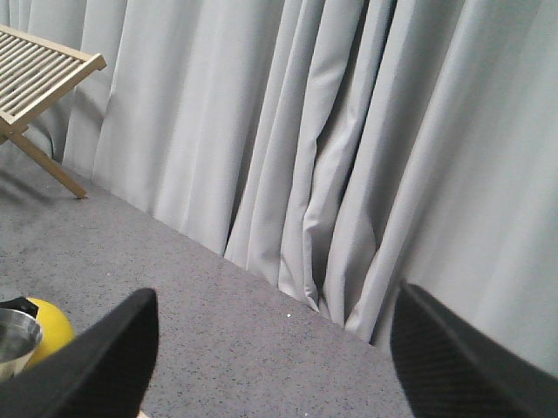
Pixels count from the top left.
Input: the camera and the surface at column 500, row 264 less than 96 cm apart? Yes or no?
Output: Yes.
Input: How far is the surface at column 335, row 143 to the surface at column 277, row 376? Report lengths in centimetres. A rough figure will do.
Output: 31 cm.
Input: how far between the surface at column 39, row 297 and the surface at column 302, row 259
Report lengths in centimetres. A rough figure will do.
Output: 35 cm.
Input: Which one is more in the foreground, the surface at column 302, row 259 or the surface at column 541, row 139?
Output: The surface at column 541, row 139.
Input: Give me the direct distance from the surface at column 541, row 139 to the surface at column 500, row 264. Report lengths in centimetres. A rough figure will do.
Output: 15 cm.
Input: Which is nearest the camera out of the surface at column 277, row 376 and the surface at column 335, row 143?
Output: The surface at column 277, row 376.
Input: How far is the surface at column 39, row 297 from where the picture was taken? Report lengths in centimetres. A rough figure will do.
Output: 54 cm.
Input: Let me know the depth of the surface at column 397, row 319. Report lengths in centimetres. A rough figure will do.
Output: 11 cm.
